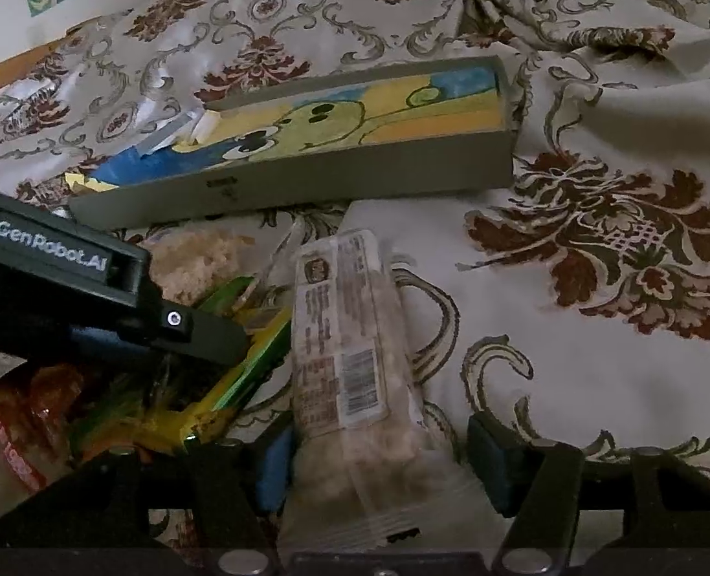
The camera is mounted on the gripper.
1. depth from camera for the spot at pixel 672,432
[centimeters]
13.1
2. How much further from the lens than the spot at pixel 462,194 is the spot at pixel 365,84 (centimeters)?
20.5
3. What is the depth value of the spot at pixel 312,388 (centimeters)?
14.2
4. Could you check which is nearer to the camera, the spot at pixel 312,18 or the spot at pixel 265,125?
spot at pixel 265,125
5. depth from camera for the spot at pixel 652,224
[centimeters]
21.9
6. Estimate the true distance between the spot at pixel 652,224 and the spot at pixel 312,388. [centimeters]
19.7
